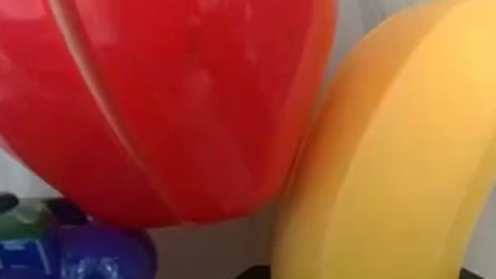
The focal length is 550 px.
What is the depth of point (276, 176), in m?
0.09
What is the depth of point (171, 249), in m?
0.11
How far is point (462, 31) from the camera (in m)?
0.09
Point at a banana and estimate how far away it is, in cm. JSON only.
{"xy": [403, 213], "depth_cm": 8.7}
